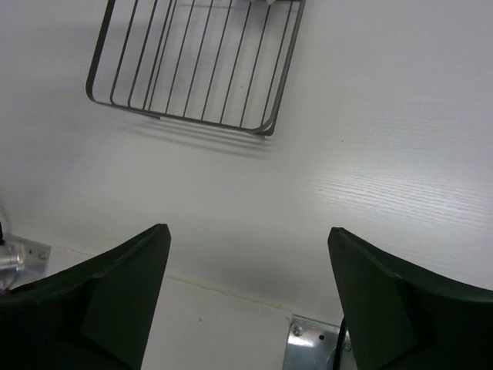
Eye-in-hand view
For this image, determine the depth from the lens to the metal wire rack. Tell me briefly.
The depth at the metal wire rack is 45.8 cm.
